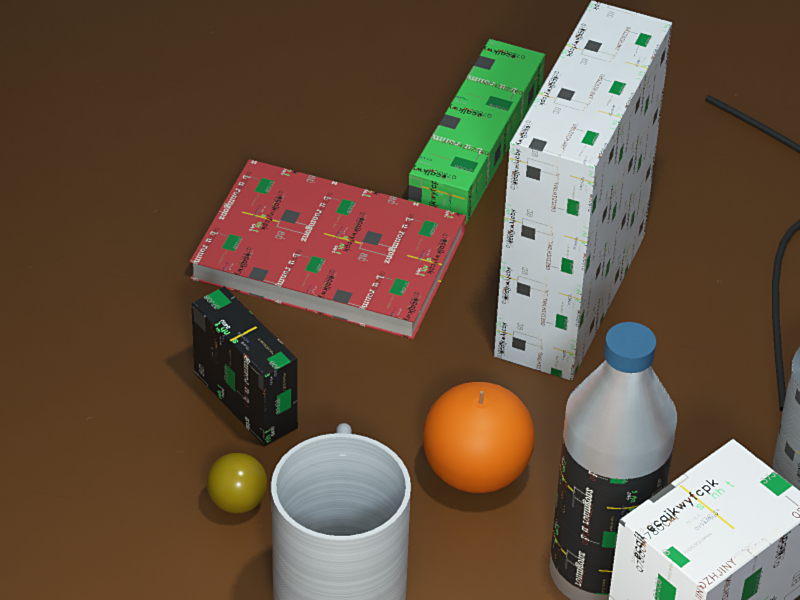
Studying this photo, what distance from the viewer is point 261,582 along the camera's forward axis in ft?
5.551

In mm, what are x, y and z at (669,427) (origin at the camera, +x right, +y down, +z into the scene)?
(165, 78, 1586)

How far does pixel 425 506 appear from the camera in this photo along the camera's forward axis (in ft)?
5.710

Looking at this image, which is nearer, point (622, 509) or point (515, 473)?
point (622, 509)

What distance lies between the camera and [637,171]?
71.79 inches

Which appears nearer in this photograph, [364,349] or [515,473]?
[515,473]

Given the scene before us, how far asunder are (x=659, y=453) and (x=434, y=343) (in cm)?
29.9

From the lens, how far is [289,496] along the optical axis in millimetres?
1654

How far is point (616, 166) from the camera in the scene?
1745 mm

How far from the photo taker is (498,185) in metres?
1.963

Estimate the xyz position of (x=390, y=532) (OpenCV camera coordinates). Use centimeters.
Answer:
(-0.6, 14.3, 159.6)

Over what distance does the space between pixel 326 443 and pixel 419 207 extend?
0.324 metres

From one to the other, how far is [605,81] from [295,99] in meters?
0.363

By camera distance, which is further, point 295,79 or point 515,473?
point 295,79

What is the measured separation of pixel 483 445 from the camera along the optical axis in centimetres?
170.2

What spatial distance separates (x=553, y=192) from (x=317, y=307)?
23.5 centimetres

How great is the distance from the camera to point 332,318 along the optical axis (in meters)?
1.861
